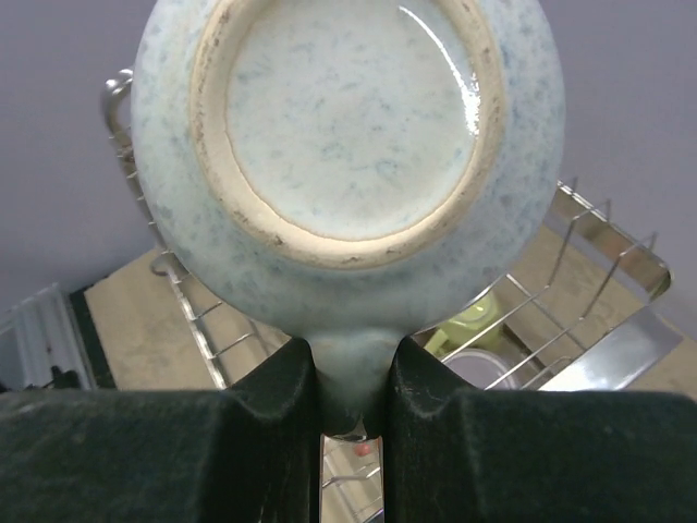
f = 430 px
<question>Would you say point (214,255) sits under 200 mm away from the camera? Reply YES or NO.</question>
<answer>YES</answer>
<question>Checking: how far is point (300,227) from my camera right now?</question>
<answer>88 mm</answer>
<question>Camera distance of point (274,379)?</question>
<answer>84 mm</answer>
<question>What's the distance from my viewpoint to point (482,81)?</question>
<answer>87 mm</answer>
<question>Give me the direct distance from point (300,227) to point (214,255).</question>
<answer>20 mm</answer>
